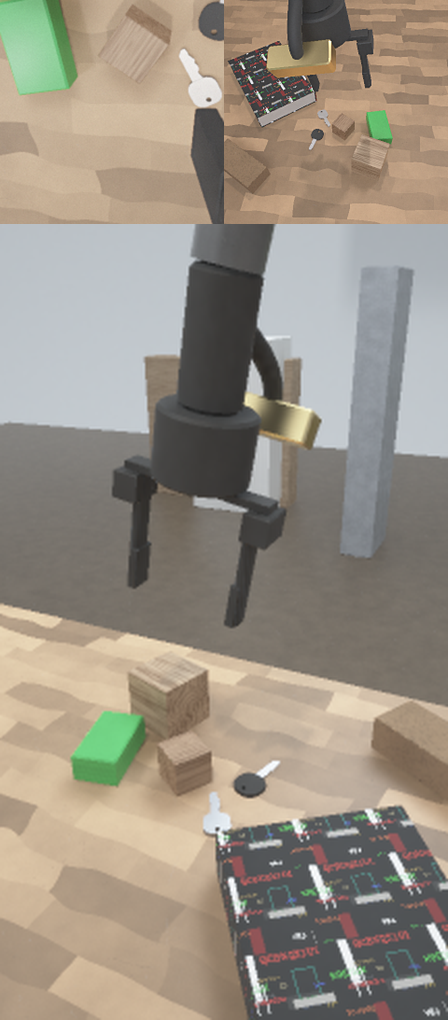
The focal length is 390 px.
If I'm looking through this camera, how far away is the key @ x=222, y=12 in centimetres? approximately 24 cm
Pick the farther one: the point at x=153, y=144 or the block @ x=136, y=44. the point at x=153, y=144
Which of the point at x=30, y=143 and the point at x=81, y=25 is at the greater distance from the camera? the point at x=30, y=143
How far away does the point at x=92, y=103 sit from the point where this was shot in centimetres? approximately 29 cm
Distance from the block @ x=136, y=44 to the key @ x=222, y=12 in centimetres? approximately 6 cm
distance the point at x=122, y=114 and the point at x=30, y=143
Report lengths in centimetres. approximately 8 cm
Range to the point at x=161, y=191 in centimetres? approximately 32 cm
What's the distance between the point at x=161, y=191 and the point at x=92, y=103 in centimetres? approximately 9 cm
